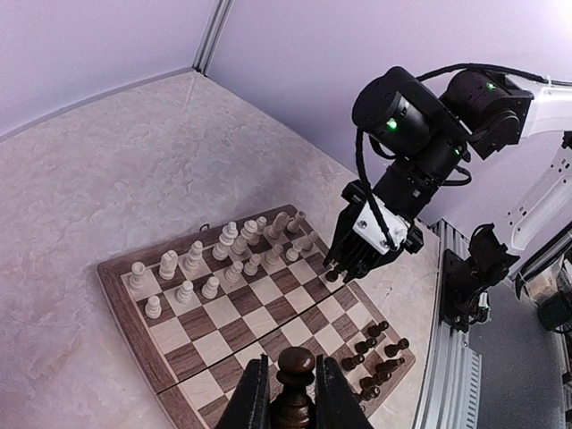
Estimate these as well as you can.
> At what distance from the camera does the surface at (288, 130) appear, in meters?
About 0.678 meters.
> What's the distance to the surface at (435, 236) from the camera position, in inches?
About 25.7 inches.
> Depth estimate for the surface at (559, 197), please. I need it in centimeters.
About 36.8 centimeters.
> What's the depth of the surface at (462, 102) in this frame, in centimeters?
About 25.2 centimeters.
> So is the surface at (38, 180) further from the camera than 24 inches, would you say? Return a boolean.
False
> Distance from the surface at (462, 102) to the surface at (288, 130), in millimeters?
About 462 millimeters.
